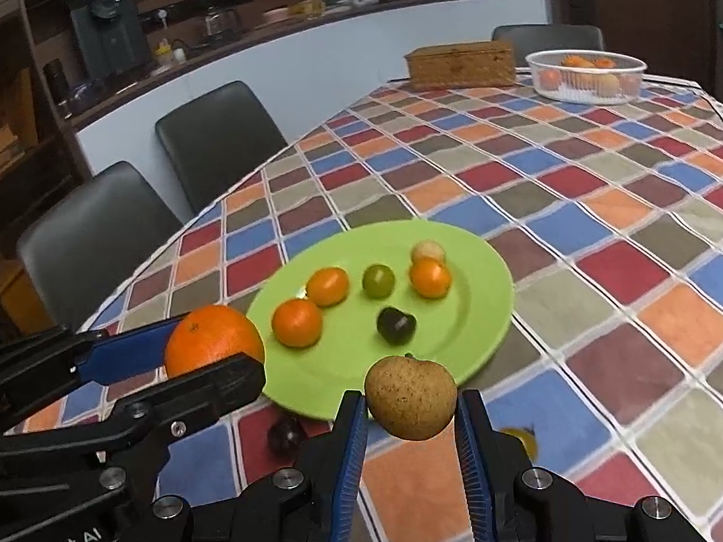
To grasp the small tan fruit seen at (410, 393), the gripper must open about 2.7 centimetres.
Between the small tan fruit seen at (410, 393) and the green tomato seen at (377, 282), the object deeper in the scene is the green tomato.
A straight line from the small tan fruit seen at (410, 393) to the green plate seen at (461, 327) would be 18.1 centimetres long.
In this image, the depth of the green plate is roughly 29.0 centimetres.
